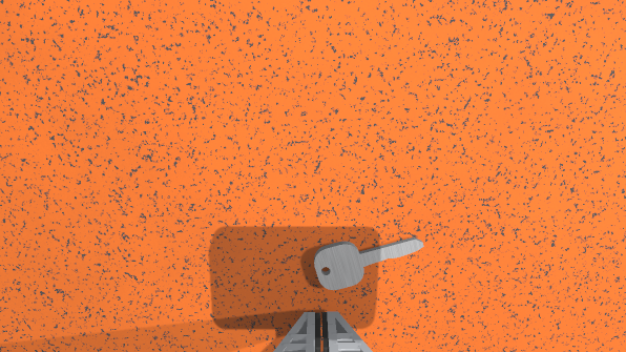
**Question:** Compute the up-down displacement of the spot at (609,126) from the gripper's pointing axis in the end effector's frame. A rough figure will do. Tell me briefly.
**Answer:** Estimate: 9 cm up.

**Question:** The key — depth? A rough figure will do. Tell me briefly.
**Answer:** Around 14 cm.

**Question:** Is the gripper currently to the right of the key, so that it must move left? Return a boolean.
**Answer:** False

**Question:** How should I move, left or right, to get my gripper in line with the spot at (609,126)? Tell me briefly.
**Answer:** Easy: right.

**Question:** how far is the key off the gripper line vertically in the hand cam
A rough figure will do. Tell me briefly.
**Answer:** About 3 cm up.

